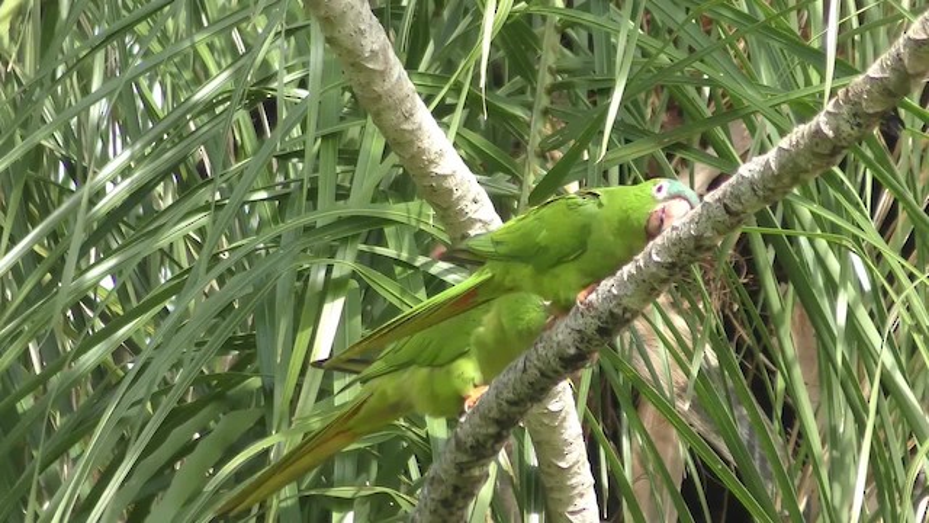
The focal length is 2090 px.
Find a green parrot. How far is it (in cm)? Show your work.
Pixel: (546, 254)
Edge pixels: (322, 362), (688, 188)
Size in pixels = sqrt((688 - 322)^2 + (362 - 188)^2) = 405 px
Actual size ≈ 33.0 cm
Distance = focal length * actual size / size in pixels = 2090 * 33.0 / 405 = 170.3 cm
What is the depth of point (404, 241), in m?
1.87
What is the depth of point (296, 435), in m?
1.73
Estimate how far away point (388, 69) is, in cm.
168.0
